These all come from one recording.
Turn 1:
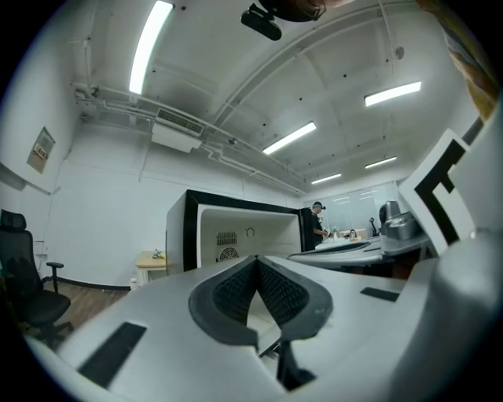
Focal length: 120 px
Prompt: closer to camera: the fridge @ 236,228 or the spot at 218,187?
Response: fridge @ 236,228

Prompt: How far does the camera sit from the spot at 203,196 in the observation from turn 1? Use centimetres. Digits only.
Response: 20

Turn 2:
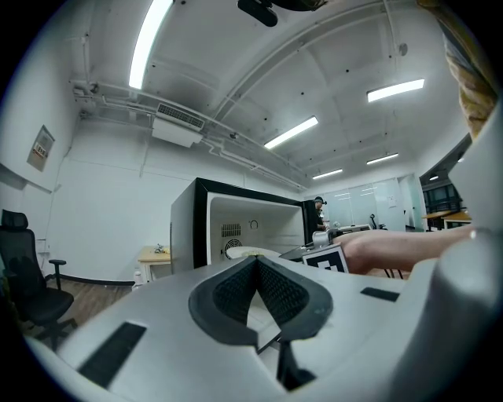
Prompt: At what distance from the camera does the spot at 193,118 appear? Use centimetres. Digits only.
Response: 170

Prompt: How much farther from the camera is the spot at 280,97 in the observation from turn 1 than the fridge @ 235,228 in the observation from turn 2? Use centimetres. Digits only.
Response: 143

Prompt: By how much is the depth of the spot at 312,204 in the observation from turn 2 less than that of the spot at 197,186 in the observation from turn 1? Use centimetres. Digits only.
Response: 207

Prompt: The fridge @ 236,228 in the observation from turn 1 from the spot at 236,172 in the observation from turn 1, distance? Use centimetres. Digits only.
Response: 301

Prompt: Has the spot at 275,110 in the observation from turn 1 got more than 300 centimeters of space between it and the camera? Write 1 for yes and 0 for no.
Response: 0

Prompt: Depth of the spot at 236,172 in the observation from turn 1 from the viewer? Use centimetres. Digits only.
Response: 332

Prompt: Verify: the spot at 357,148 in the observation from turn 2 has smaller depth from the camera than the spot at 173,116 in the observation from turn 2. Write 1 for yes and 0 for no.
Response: 0

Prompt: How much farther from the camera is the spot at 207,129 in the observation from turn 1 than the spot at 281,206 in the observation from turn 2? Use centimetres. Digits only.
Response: 199

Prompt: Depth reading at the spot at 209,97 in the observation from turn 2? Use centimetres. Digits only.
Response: 172

